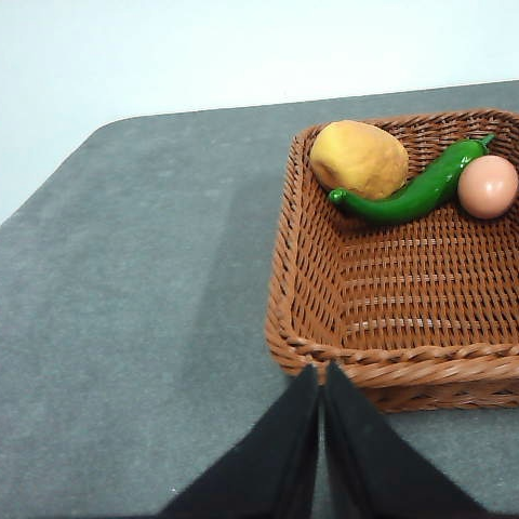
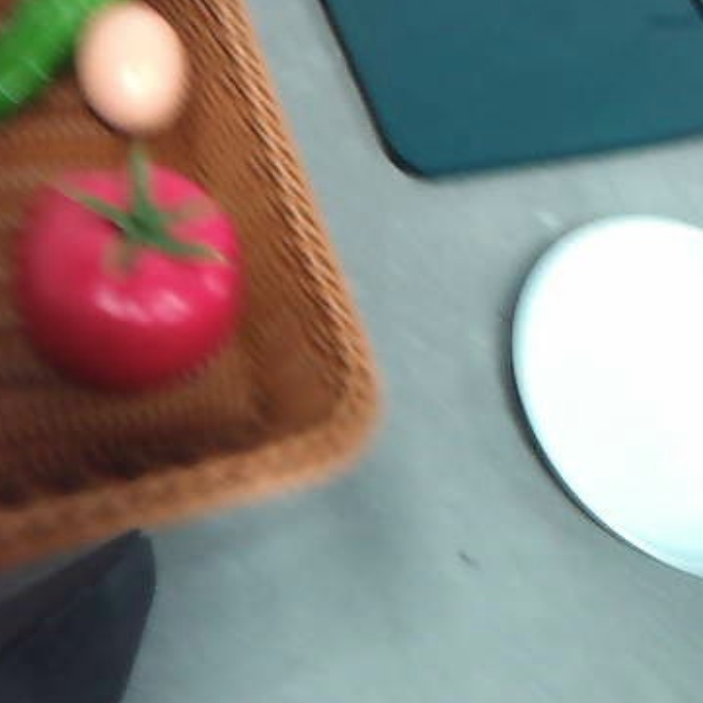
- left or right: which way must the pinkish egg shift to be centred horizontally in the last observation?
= right
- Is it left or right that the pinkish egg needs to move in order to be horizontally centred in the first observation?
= left
